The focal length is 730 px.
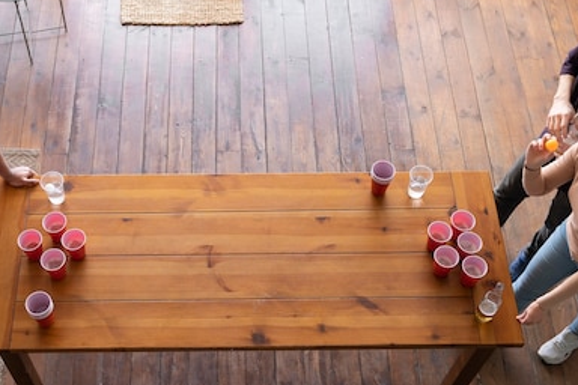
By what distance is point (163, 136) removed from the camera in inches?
151

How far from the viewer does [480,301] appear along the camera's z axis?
2520 mm

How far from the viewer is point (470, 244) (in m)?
2.61

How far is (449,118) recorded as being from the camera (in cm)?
403

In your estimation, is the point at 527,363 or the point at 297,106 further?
the point at 297,106

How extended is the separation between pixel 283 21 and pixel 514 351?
2.29 metres

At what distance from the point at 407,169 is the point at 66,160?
176 centimetres

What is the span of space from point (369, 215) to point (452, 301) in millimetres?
431

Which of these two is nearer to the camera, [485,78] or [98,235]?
[98,235]

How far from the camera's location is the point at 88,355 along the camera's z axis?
3.09m

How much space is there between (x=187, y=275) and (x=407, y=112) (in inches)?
76.8

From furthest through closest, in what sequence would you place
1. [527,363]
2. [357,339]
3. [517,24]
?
[517,24]
[527,363]
[357,339]

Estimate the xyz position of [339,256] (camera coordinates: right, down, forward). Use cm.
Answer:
(18, 23, 260)

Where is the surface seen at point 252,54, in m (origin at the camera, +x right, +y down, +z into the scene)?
(-0.21, -0.79, 4.22)

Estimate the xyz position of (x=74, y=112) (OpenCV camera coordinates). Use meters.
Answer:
(-1.16, -0.44, 3.91)

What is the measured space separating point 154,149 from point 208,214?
4.01ft

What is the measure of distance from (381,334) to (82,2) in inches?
118

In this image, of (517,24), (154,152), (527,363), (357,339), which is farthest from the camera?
(517,24)

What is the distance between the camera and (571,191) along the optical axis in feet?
8.37

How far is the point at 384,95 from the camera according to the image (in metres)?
4.10

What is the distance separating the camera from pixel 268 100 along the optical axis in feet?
13.2

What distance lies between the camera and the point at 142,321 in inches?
95.1
